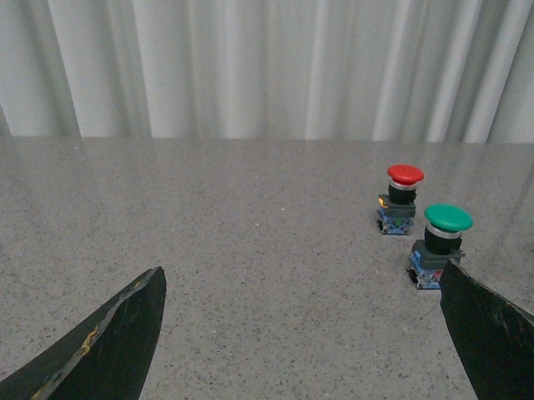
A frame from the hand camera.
(1) Would the red-capped button near 406,175 be on the left or right hand side of a person looking over the camera's shoulder?
Solution: right
(2) Which half of the picture would contain the green button near 449,218, right or left, after a flip that keeps the left and right edges where they are?
Solution: right
